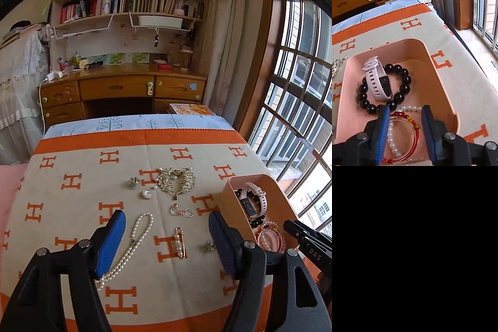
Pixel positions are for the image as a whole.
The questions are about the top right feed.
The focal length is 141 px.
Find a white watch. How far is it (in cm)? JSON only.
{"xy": [377, 79], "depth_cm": 17.0}
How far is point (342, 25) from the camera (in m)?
0.47
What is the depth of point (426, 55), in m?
0.19
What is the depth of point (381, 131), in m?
0.09
